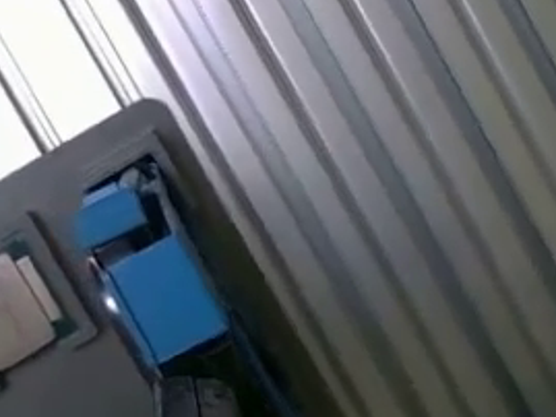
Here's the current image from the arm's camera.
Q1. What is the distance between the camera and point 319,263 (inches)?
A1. 13.7 inches

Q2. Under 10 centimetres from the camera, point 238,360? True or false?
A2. false

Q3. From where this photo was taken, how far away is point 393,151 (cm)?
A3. 34.7 centimetres

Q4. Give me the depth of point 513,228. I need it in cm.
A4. 35.9 centimetres

